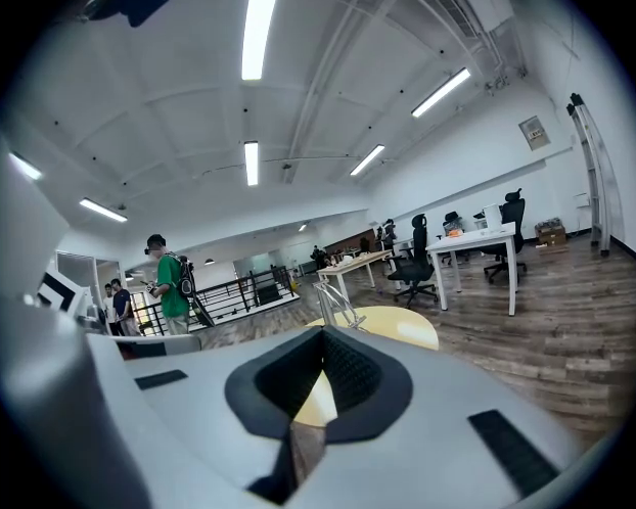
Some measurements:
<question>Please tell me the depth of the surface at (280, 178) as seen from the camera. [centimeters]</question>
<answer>About 432.7 cm</answer>
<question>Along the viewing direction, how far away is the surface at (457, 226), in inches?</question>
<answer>About 115.2 in</answer>
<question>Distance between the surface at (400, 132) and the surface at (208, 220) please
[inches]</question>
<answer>About 218.4 in</answer>
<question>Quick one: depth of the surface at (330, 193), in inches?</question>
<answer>About 196.5 in</answer>
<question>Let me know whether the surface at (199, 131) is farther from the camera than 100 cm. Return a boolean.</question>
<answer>True</answer>
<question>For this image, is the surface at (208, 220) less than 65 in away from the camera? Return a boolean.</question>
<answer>False</answer>
